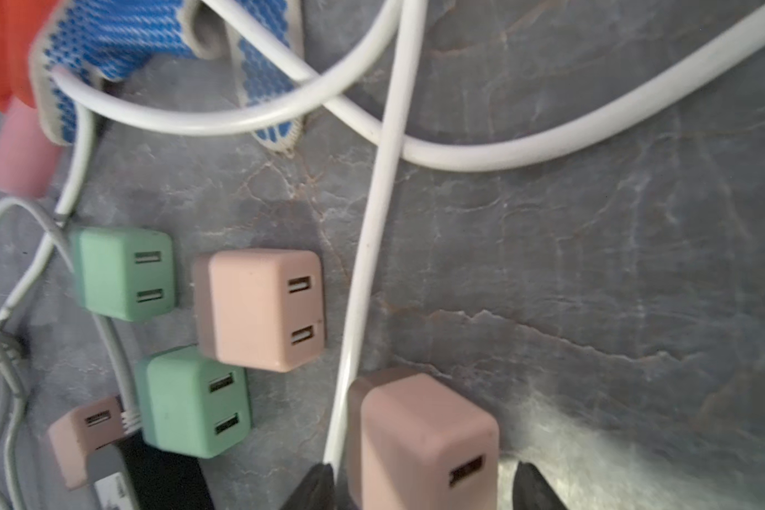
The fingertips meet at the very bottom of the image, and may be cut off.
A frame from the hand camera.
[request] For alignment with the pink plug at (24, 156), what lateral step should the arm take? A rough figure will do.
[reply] 8 inches to the left
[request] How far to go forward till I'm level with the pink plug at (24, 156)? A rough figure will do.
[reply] 6 inches
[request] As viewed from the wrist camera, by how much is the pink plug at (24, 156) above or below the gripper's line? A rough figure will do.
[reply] 2 inches up
